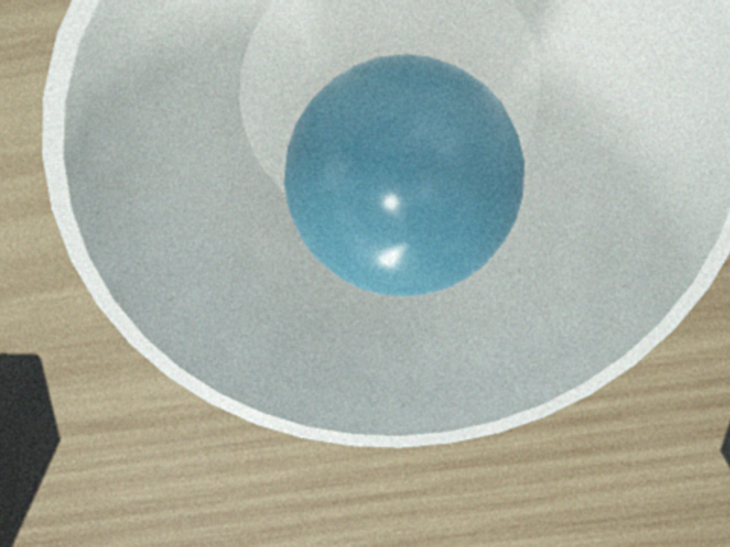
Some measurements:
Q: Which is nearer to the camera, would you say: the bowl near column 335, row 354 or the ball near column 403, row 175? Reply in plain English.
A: That's the ball.
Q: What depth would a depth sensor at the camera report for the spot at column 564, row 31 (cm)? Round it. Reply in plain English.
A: 14cm or so.
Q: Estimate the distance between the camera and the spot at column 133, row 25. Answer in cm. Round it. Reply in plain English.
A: Looks like 13cm.
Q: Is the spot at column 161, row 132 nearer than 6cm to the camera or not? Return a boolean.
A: false
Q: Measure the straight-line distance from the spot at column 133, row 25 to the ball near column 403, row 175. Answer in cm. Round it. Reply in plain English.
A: About 5cm, straight-line.
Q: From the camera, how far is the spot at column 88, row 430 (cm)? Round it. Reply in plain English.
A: Depth: 21cm.
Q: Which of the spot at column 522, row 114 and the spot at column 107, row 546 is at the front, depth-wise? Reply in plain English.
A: The spot at column 522, row 114.
